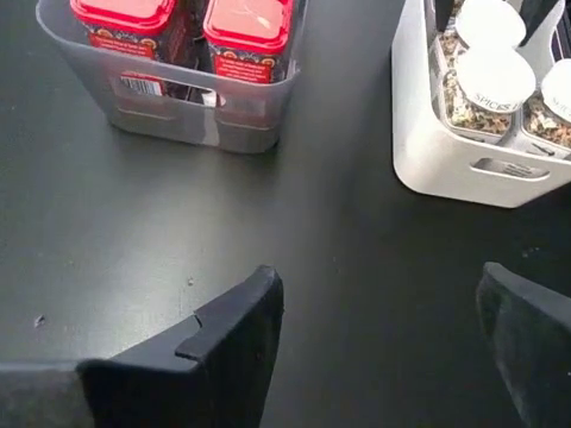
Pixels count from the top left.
Operator: Which side of centre would the white-capped spice jar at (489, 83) appear on in a copy of this photo wrongly mirrored left-to-right twice, left or right?
a: right b: left
Robot: a
Operator: Should someone who says the white-capped spice jar appears right of the gripper in the wrist camera view be corrected?
a: yes b: no
Robot: b
